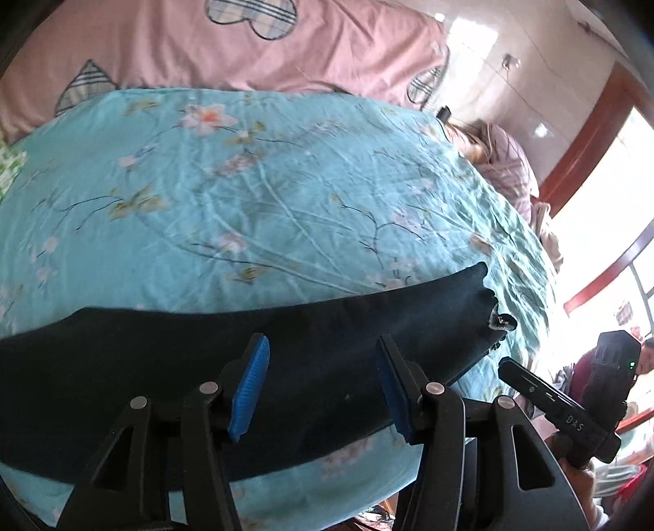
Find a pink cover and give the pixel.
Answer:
(285, 49)

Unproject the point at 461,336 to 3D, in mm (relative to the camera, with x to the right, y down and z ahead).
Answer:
(147, 66, 230)

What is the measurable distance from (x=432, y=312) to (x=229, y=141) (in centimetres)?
38.2

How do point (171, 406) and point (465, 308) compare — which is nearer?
point (171, 406)

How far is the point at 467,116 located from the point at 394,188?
3.991ft

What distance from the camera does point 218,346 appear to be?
187 mm

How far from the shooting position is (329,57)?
436mm

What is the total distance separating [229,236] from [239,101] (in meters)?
0.343

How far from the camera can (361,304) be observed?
0.744ft

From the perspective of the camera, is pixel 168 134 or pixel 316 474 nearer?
pixel 316 474

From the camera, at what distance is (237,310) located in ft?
0.719

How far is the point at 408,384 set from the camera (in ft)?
0.259

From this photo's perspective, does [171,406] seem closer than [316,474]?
Yes

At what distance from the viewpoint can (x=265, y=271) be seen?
0.812 feet

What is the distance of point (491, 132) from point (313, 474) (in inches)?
66.66

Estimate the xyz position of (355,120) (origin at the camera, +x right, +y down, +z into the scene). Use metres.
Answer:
(0.075, -0.342, 0.482)

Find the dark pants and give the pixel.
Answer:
[204,360]

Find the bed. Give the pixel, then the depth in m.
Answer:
[285, 196], 0.308 m

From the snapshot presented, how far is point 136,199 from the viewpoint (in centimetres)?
24.7

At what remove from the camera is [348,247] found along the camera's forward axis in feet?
0.922
